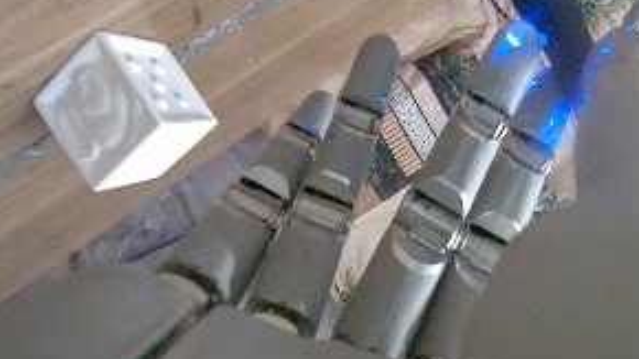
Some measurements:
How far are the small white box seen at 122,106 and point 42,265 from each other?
My estimate is 331 mm.
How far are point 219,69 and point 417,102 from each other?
My estimate is 293 mm.
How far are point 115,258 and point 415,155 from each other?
My estimate is 349 mm.
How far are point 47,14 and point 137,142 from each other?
My estimate is 59 mm.
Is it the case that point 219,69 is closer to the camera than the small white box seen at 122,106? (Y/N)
N
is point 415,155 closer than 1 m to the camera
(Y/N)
Y
